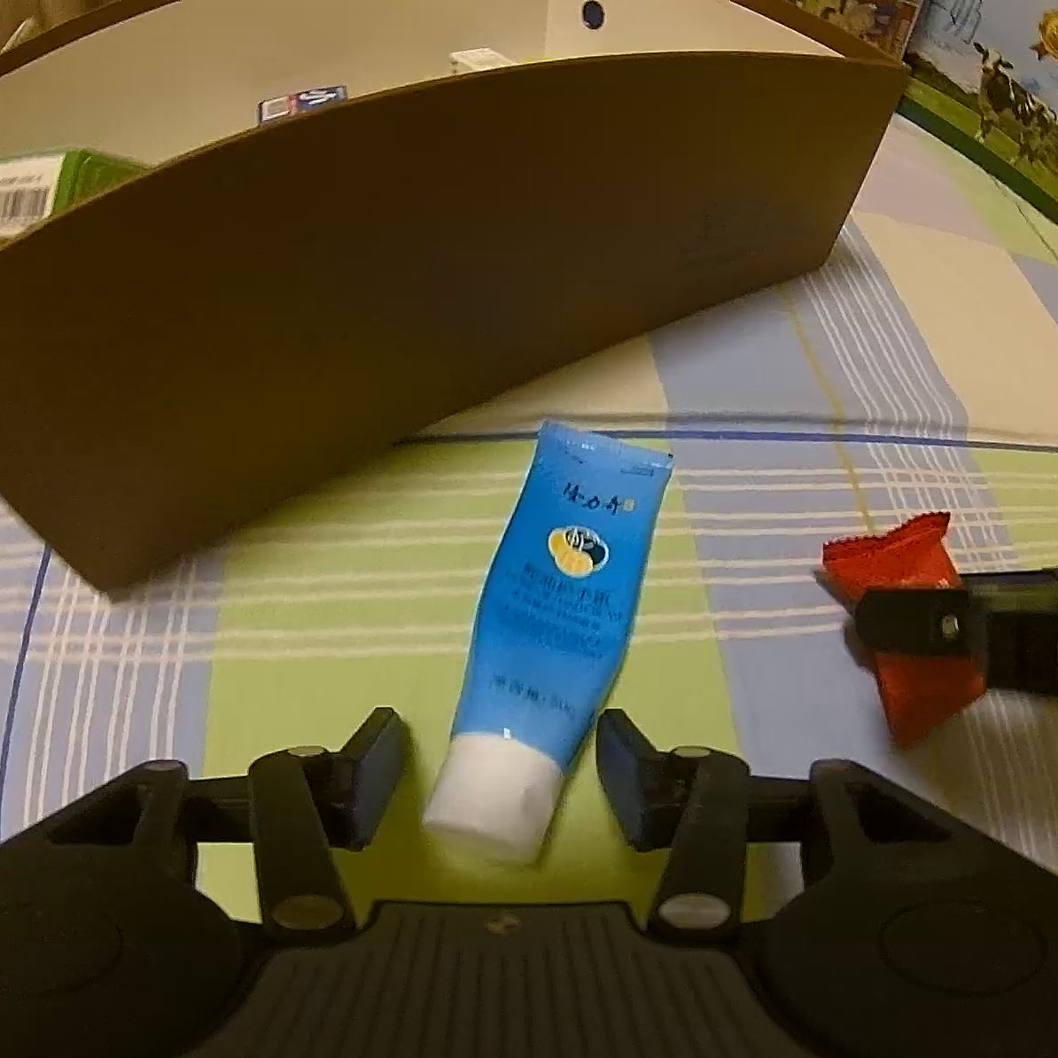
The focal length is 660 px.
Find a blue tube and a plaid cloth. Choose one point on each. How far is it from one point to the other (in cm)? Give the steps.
Blue tube: at (562, 578), depth ~ 16.7 cm
Plaid cloth: at (916, 371), depth ~ 24.4 cm
Offset across the image ~ 19.1 cm
Depth offset = 24.4 - 16.7 = 7.7 cm
Total distance = sqrt(offset across the image**2 + depth offset**2) = sqrt(19.1**2 + 7.7**2) = 20.6 cm
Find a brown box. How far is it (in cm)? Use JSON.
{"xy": [386, 292], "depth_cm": 15.1}
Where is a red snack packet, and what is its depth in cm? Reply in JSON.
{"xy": [886, 553], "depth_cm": 17.3}
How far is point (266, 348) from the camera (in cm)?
14.3
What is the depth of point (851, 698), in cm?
17.6
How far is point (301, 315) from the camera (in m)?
0.14
